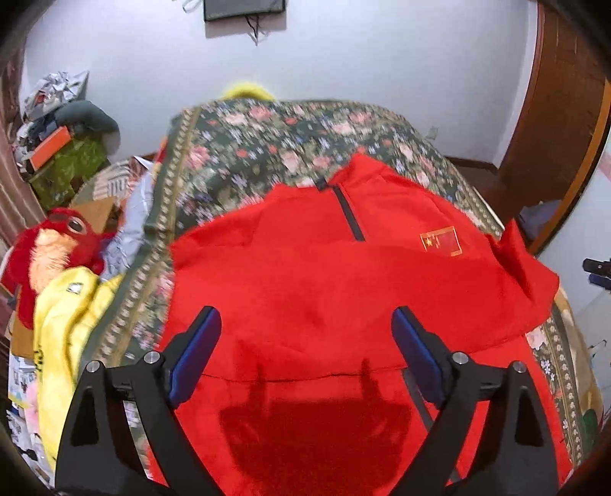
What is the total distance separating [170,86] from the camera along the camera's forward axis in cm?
88.9

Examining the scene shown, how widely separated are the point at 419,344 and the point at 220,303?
0.812 feet

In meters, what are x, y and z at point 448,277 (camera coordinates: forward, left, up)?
(0.249, -0.172, -0.038)

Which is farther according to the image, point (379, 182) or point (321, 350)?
point (379, 182)

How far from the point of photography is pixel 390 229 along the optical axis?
0.291 metres

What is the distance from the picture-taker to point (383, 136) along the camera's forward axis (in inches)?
18.27

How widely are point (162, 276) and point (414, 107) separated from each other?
1582 millimetres

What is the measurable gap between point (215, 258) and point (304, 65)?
3.838 feet

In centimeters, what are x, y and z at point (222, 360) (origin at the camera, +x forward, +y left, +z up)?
(22.1, 9.1, -12.2)

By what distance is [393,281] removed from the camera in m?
0.246

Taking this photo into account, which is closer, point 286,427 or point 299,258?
point 286,427

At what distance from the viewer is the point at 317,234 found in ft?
1.017

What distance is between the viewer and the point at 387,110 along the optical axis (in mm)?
642

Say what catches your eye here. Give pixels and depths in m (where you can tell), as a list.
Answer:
- floral bedspread (267, 152): 0.439 m
- dark screen (244, 8)

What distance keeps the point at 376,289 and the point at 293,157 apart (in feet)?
1.100

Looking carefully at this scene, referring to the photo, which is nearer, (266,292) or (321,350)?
(321,350)

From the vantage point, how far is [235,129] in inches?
17.25

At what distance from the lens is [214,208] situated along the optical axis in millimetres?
407
